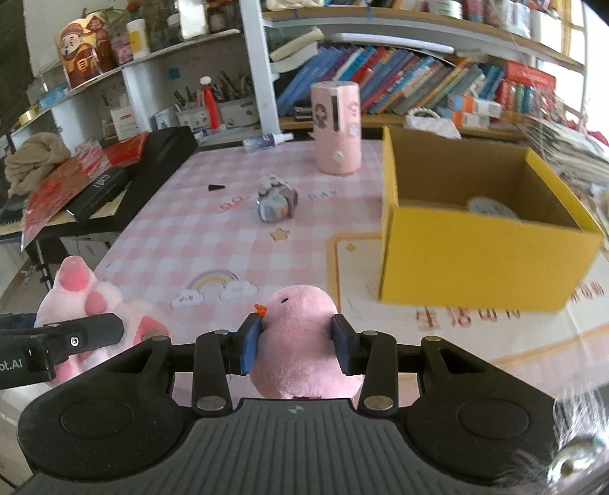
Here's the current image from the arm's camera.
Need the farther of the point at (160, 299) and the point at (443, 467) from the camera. The point at (160, 299).
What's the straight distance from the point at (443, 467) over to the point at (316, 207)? 40.7 centimeters.
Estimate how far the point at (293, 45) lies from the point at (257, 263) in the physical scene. 54.6 centimeters.
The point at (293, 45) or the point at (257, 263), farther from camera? The point at (293, 45).
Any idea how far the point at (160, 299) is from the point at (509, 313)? 41.0 centimeters.
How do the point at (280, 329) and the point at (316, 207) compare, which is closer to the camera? The point at (280, 329).
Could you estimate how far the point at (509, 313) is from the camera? 24.2 centimeters.
